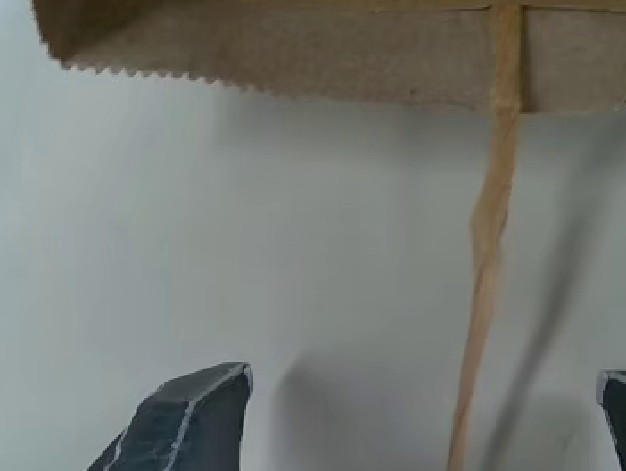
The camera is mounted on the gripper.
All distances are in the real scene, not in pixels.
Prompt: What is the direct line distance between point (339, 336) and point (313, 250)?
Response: ~1.6 cm.

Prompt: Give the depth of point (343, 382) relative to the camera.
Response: ~11.4 cm.

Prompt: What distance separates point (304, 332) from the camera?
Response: ~11.8 cm.

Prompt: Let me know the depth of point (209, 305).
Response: ~12.2 cm.

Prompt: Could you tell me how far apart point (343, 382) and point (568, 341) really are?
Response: ~3.8 cm.

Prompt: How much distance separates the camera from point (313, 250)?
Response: ~12.2 cm.

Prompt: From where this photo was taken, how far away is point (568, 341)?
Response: ~11.1 cm.

